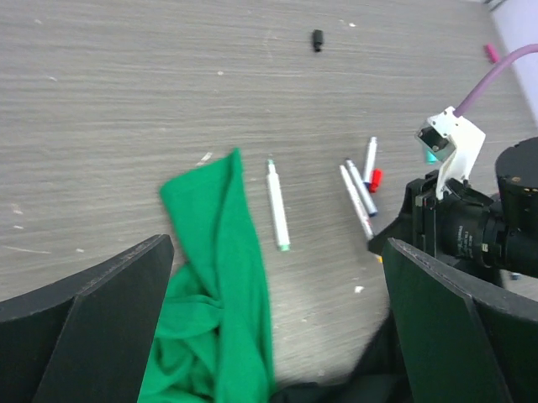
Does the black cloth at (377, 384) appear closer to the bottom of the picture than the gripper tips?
Yes.
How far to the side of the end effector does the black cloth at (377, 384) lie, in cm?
10cm right or so.
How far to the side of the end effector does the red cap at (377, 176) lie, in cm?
13cm right or so.
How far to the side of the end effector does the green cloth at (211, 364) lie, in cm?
6cm left or so.
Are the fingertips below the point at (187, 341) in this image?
No.
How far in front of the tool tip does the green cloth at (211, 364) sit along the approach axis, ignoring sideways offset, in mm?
About 14mm, forward only.
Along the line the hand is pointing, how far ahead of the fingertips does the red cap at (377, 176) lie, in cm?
26cm from the fingertips.
